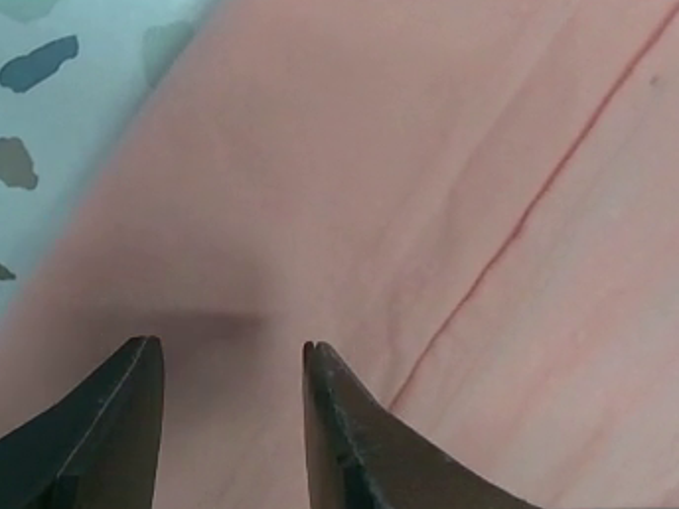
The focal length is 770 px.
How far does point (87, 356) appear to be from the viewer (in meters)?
0.160

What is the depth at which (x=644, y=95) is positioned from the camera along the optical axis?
0.196 m

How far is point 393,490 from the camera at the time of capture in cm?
8.0

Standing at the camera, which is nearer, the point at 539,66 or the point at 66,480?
the point at 66,480

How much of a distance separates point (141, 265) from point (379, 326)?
0.060 meters

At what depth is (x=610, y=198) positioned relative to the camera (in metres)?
0.202

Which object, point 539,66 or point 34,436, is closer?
point 34,436

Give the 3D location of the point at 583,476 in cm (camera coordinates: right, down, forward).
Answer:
(6.9, 6.3, 22.7)

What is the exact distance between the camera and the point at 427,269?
0.190m

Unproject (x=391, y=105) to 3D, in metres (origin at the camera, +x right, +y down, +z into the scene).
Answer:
(0.011, -0.033, 0.172)

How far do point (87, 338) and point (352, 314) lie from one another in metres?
0.061

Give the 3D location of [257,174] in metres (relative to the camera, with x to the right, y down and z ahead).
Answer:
(-0.018, -0.017, 0.165)

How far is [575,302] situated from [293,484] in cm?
8.7

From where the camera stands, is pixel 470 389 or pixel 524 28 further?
pixel 470 389

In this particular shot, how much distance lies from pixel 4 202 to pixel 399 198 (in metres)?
0.087

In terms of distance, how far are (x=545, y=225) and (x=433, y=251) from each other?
0.102ft

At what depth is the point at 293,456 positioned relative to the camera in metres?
0.191

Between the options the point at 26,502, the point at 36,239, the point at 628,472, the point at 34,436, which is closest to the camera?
the point at 26,502

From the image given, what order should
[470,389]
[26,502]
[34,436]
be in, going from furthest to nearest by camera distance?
[470,389], [34,436], [26,502]

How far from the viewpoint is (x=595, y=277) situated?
0.681 ft

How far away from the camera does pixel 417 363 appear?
19.5 centimetres

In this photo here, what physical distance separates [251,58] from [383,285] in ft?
0.206

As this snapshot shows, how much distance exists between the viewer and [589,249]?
8.04 inches
